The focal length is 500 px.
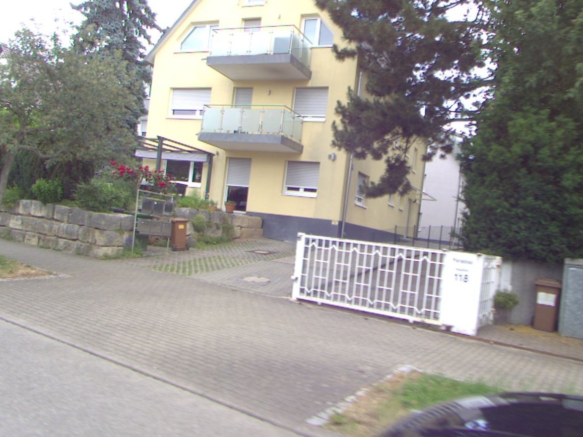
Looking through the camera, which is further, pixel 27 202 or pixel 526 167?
pixel 27 202

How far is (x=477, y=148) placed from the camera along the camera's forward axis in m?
8.79

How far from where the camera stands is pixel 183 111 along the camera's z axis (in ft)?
72.2

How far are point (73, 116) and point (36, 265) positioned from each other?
3215 mm

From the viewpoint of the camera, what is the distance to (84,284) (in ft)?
31.3

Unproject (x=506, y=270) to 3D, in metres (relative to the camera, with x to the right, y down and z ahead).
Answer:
(4.10, 0.95, 9.16)

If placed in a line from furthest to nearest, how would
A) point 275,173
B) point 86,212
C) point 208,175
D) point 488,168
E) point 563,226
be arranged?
point 208,175 > point 275,173 > point 86,212 > point 488,168 > point 563,226

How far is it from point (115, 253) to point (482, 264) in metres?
9.36

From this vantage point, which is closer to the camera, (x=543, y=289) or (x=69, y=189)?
(x=543, y=289)

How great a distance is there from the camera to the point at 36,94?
39.8 feet

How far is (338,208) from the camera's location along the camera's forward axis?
18.2 m

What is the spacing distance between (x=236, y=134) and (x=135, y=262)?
9.21m

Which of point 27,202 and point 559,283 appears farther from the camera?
point 27,202

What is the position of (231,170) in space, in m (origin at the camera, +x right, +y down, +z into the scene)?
(-2.41, -1.85, 20.58)

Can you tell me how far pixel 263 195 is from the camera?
19688mm

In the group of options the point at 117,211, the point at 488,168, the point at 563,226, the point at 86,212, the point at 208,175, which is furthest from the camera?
the point at 208,175

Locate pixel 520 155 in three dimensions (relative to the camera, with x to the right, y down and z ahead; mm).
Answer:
(3787, -1004, 7994)

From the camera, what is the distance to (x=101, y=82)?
1132 cm

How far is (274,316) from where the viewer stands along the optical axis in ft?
26.4

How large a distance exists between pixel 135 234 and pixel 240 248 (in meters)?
3.75

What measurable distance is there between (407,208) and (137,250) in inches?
686

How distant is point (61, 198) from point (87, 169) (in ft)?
3.56

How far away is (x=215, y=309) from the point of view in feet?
27.3
